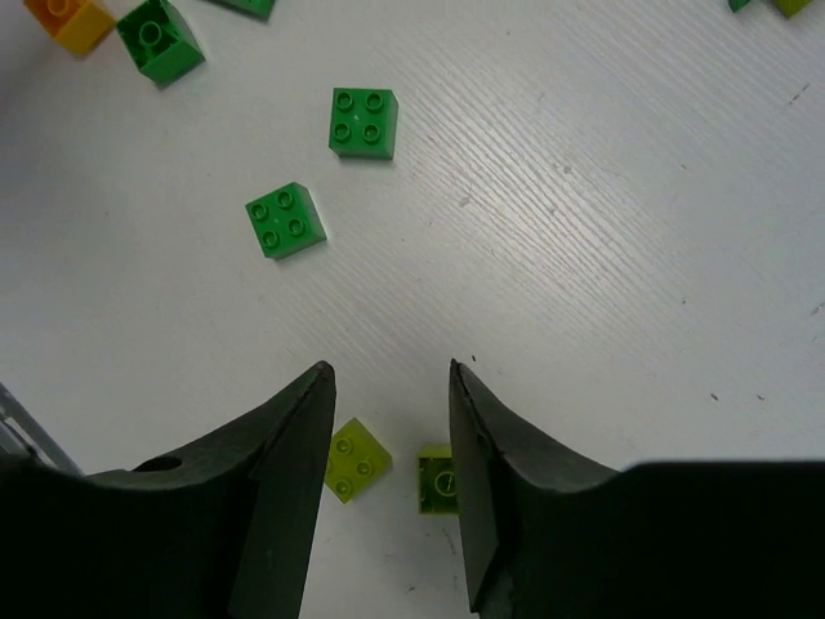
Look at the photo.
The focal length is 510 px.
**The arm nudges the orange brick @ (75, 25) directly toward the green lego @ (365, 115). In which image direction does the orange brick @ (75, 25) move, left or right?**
Right.

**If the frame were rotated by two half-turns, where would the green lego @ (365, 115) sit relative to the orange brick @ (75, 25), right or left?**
Right.

